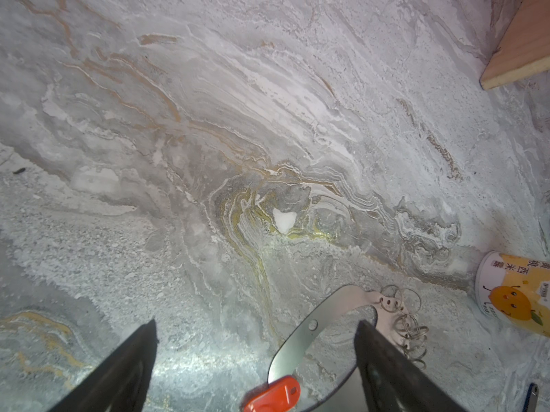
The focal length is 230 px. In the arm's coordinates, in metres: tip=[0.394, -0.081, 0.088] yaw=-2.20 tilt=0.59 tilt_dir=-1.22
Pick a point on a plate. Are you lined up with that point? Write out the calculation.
Plate: pixel (317, 328)
Going straight down, the gripper lands at: (215, 279)
Error right in the picture ≈ 0.086 m
Error up in the picture ≈ -0.047 m
Picture right, in the arm's axes = (cos(yaw), sin(yaw)) = (cos(-2.20), sin(-2.20)) = (-0.589, -0.808)
Picture up, in the arm's axes = (-sin(yaw), cos(yaw)) = (0.808, -0.589)
Move = error right × picture right + error up × picture up = 0.086 × (-0.589, -0.808) + (-0.047) × (0.808, -0.589) = (-0.089, -0.042) m
Goal = tip + move = (0.394, -0.081) + (-0.089, -0.042) = (0.305, -0.123) m
Length of the move = √((-0.089)² + (-0.042)²) = 0.098 m
Lined up (within 0.02 m)? 0.098 ≥ 0.02, so no
